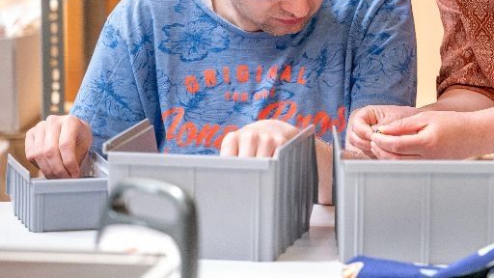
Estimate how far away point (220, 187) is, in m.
2.696
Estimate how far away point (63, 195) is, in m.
2.797
